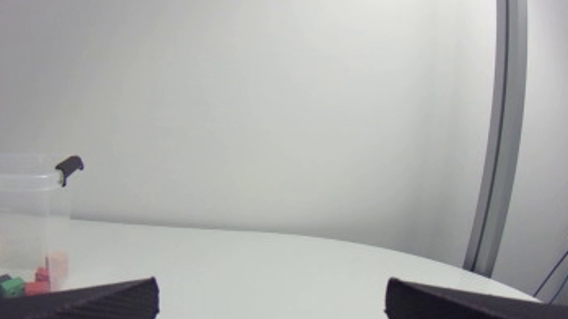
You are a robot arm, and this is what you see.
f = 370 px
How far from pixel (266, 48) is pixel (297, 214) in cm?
37.2 centimeters
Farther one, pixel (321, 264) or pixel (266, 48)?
Pixel (266, 48)
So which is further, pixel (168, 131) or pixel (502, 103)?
Pixel (168, 131)
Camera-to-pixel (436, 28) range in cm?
82.3 centimeters
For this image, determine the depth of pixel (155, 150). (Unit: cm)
75.8 centimeters
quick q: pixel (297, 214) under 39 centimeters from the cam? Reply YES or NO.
NO
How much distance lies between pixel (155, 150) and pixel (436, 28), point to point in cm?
72.2 centimeters
